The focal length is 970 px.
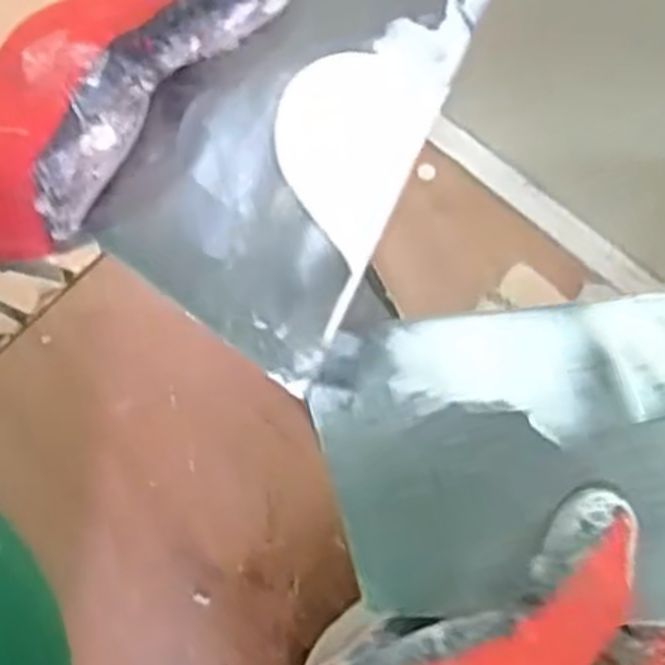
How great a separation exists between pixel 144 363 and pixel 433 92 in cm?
31.5

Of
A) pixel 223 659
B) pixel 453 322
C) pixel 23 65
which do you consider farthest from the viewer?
pixel 223 659

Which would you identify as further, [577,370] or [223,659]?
[223,659]

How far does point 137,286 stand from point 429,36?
0.319 meters

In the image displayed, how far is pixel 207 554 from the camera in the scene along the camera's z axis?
21.83 inches

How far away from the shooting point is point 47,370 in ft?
1.878

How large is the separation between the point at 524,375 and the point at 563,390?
12 mm

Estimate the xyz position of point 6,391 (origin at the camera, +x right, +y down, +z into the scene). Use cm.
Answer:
(-19.7, 3.6, 56.7)

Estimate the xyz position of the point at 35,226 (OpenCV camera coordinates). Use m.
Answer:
(-0.104, -0.037, 0.328)

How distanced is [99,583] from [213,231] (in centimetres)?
28.8

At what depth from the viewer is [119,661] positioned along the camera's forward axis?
1.740 ft

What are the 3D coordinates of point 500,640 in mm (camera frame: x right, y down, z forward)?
(46, 86, 287)

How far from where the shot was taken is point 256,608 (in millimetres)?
549

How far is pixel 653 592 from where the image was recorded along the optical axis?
1.031 feet

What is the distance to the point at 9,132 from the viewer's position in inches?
11.81

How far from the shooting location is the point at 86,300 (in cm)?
58.6

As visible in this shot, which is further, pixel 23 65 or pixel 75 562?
pixel 75 562

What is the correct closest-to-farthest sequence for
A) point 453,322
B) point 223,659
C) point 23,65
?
1. point 23,65
2. point 453,322
3. point 223,659

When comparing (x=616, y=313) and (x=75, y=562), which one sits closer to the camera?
(x=616, y=313)

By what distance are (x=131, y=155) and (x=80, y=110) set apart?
0.128ft

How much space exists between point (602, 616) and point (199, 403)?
0.324 m

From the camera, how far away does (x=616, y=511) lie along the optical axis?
308mm

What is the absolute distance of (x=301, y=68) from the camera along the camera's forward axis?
0.322m
